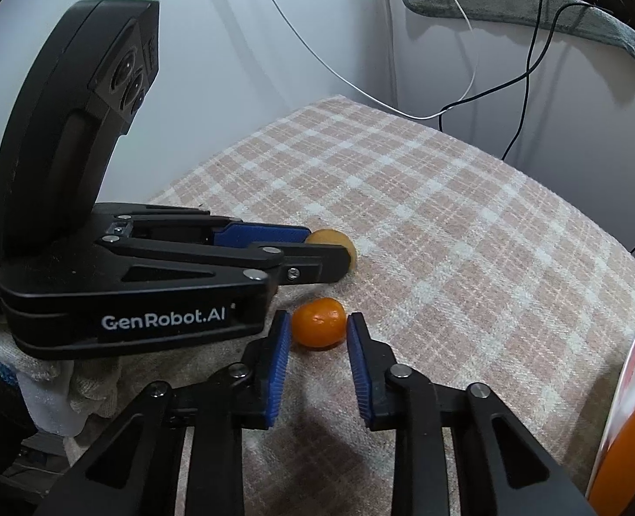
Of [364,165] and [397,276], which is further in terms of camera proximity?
[364,165]

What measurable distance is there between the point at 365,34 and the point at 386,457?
0.470 m

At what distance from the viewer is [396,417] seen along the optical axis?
0.062 meters

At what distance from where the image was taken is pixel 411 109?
0.397m

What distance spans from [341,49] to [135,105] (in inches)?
12.67

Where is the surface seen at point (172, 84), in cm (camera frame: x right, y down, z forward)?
(-14.8, -17.6, 20.0)

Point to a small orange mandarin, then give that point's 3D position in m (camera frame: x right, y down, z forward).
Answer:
(319,322), at (0.001, 0.030, 0.122)

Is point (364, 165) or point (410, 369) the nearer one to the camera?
point (410, 369)

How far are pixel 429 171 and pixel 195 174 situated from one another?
0.232 metres

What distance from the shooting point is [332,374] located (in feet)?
0.399

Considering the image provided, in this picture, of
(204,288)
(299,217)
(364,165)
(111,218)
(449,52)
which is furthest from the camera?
(449,52)

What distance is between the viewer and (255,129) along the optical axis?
0.971ft

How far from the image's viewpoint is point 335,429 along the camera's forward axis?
0.104 meters

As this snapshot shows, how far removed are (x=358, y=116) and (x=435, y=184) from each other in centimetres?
13.7

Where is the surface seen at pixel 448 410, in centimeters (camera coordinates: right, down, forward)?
(3.8, 4.4, 6.1)

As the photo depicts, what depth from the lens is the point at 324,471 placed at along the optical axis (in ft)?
0.301

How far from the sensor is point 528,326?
0.358 ft

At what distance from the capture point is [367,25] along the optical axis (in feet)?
0.929
